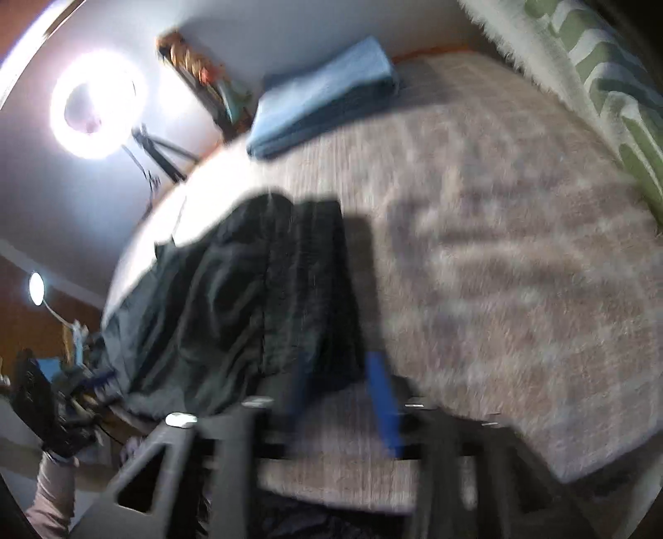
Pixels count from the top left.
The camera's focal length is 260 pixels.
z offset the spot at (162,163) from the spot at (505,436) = 16.7 in
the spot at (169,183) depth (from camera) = 23.0 in
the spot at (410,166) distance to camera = 7.9 in
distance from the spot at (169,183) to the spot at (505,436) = 32.2 in
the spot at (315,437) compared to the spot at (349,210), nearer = the spot at (315,437)
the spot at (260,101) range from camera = 14.7 in
